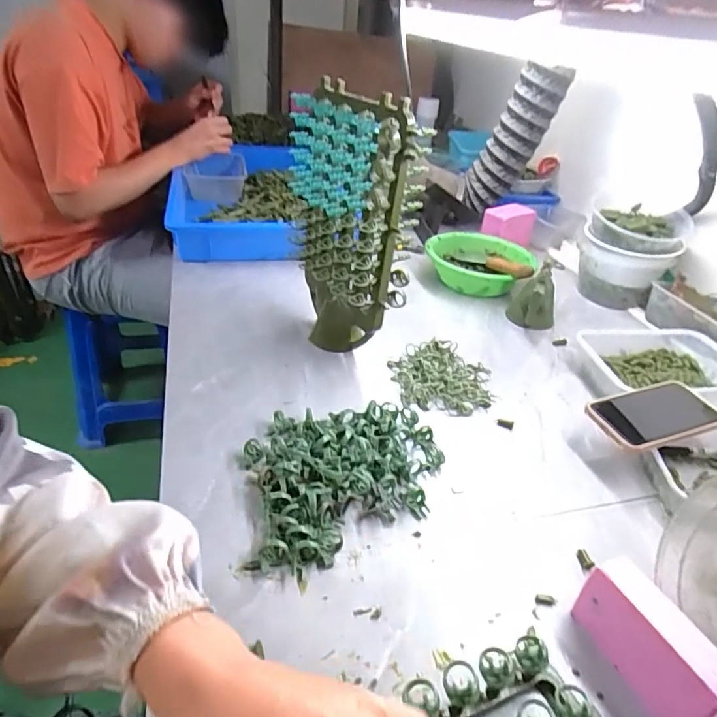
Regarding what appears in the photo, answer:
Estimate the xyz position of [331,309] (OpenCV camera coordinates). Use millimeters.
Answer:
(-39, -71, 731)

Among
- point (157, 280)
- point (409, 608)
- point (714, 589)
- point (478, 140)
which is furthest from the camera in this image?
point (478, 140)

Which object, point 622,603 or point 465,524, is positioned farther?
point 465,524

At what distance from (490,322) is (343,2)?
1.31 meters

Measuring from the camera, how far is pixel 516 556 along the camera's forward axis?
0.48 meters

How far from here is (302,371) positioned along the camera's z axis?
27.09 inches

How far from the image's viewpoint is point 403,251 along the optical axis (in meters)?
1.06

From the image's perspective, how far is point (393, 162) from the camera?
1.807 ft

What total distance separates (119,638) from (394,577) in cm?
26.6

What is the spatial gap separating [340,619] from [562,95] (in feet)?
3.39

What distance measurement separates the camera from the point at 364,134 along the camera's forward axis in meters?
0.57

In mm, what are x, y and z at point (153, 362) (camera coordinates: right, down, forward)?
(-752, 13, 1854)

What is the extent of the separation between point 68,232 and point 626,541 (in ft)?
3.83

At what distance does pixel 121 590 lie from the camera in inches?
9.64

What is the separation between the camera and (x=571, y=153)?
3.796ft

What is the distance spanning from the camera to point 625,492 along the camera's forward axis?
0.57 meters

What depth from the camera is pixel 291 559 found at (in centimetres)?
45.2

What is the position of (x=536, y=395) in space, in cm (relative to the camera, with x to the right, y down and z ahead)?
(24.7, 5.1, 70.3)

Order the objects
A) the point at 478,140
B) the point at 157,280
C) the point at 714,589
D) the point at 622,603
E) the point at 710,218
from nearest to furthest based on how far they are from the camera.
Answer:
the point at 622,603, the point at 714,589, the point at 710,218, the point at 157,280, the point at 478,140

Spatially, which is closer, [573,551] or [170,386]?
[573,551]

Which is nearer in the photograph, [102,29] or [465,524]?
[465,524]

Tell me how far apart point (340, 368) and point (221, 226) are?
1.280 feet

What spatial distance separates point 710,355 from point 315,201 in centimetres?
63.0
